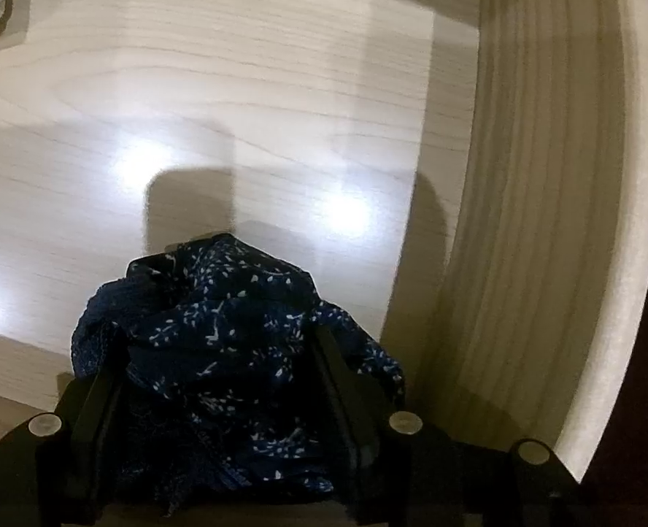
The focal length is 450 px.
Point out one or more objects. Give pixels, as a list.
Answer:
- open wooden drawer (552, 138)

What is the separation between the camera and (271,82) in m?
0.114

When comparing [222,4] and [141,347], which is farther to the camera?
[222,4]

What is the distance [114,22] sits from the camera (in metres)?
0.101

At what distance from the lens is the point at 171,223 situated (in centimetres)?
11.2

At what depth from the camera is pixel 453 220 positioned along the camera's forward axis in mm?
131

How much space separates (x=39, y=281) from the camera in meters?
0.104

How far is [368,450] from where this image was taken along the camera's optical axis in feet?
0.233

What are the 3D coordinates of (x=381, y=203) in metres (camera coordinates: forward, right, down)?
(0.125, 0.016, -0.016)

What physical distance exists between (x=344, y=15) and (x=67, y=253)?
10.3 centimetres

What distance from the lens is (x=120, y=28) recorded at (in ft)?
0.334

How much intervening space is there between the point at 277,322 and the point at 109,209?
5.6cm

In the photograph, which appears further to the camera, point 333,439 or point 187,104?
point 187,104

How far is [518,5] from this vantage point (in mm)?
123

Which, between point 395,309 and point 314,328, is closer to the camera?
point 314,328

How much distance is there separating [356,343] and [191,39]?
90 mm

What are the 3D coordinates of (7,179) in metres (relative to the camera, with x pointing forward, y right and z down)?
(0.099, -0.086, -0.022)

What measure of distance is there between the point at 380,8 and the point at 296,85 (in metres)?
0.037
